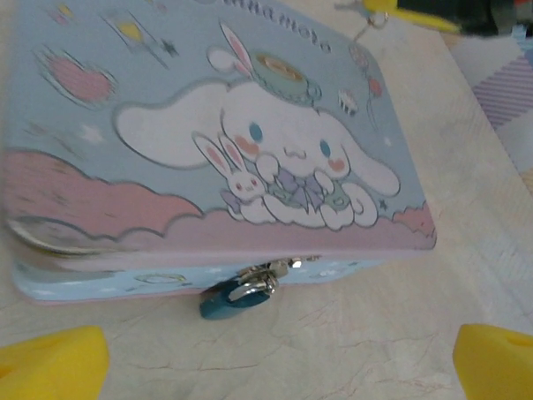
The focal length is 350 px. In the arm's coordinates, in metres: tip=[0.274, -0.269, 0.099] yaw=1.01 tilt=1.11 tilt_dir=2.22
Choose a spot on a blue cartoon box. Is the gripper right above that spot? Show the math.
Blue cartoon box: at (195, 141)
Where the gripper would land: (172, 373)
Error right in the picture ≈ -0.031 m (measured parallel to the ground, though from here the point appears right of the landing spot)
Error up in the picture ≈ 0.057 m
Picture right, in the arm's axes = (cos(yaw), sin(yaw)) = (cos(1.01), sin(1.01)) = (0.532, 0.847)
Picture up, in the arm's axes = (-sin(yaw), cos(yaw)) = (-0.847, 0.532)
Move = error right × picture right + error up × picture up = -0.031 × (0.532, 0.847) + 0.057 × (-0.847, 0.532) = (-0.065, 0.004) m
Target = tip + move = (0.274, -0.269) + (-0.065, 0.004) = (0.209, -0.265) m
Distance to move = √((-0.065)² + 0.004²) = 0.065 m
Lined up (within 0.02 m)? 0.065 ≥ 0.02, so no
